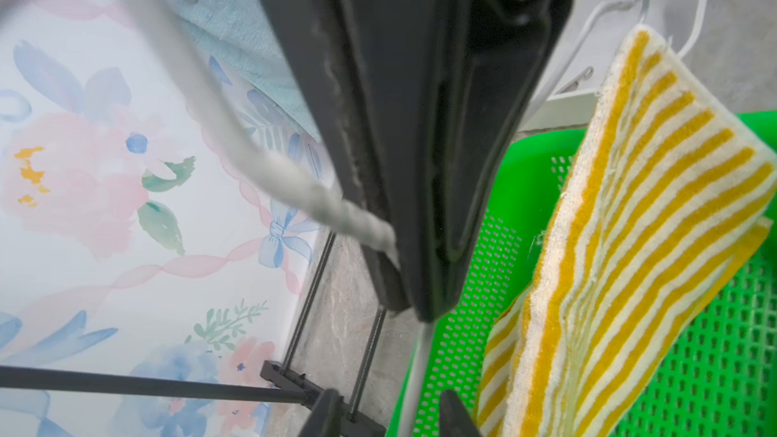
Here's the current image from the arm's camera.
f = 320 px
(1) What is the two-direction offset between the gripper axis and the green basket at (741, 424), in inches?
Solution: right 9.1 inches, down 4.8 inches
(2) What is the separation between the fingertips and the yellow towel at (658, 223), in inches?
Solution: 6.8 inches
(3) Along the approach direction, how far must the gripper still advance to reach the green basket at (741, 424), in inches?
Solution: 2.8 inches
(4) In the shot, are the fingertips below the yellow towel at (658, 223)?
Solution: yes
